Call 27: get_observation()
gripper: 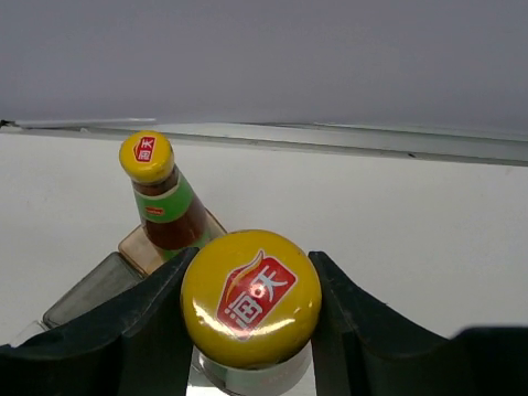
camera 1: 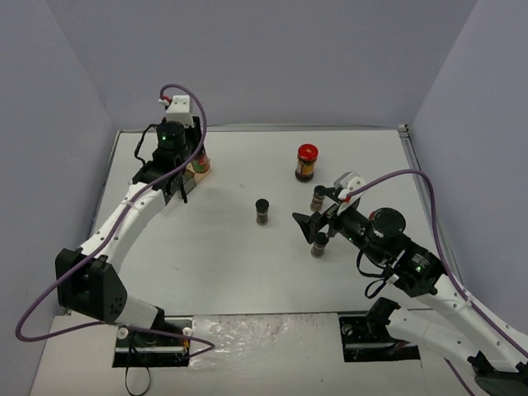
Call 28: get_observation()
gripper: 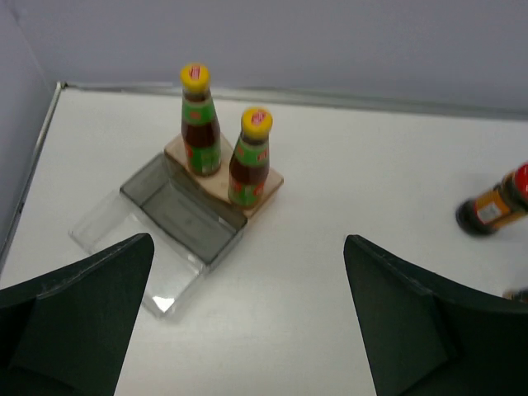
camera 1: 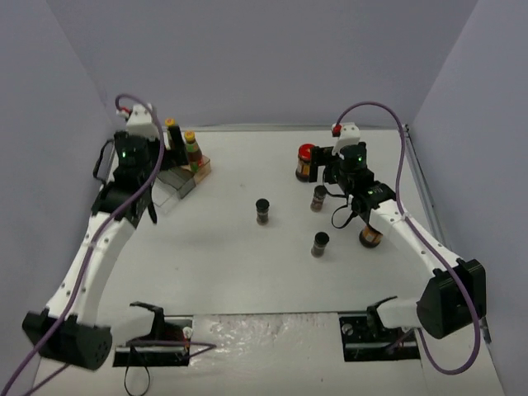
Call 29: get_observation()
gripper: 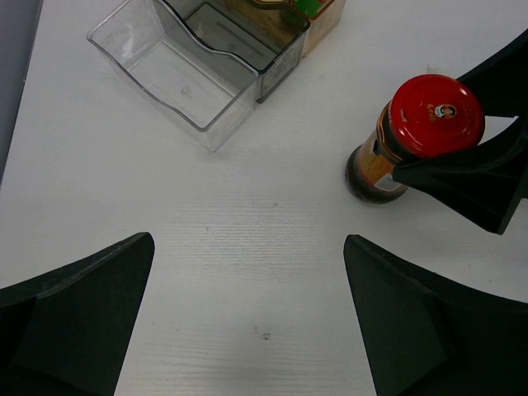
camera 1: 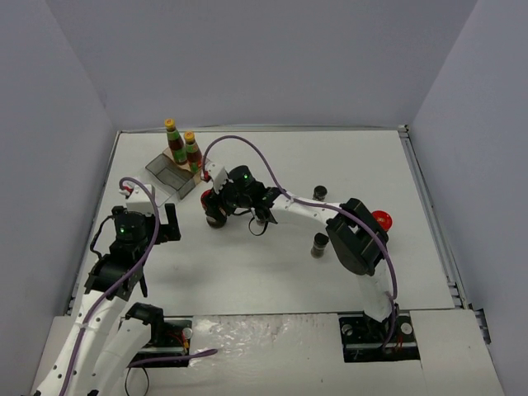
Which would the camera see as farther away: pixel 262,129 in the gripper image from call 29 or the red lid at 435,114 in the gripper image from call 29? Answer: Of the two, pixel 262,129 in the gripper image from call 29 and the red lid at 435,114 in the gripper image from call 29, the farther is pixel 262,129 in the gripper image from call 29.
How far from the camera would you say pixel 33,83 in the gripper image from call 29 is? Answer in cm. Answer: Looking through the camera, pixel 33,83 in the gripper image from call 29 is about 37.3 cm away.
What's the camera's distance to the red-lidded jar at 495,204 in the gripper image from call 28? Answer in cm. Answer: Along the camera's viewing axis, the red-lidded jar at 495,204 in the gripper image from call 28 is 44.8 cm out.
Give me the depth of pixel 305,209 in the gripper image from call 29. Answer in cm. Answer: From the lens, pixel 305,209 in the gripper image from call 29 is about 33.8 cm away.
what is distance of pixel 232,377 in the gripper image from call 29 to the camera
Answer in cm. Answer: The distance between the lens and pixel 232,377 in the gripper image from call 29 is 29.8 cm.
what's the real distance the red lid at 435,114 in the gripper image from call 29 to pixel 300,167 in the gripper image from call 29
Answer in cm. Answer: Going straight from the red lid at 435,114 in the gripper image from call 29 to pixel 300,167 in the gripper image from call 29 covers 15.5 cm.
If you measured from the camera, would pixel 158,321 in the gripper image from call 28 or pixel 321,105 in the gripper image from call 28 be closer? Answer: When pixel 158,321 in the gripper image from call 28 and pixel 321,105 in the gripper image from call 28 are compared by distance to the camera, the closer is pixel 158,321 in the gripper image from call 28.
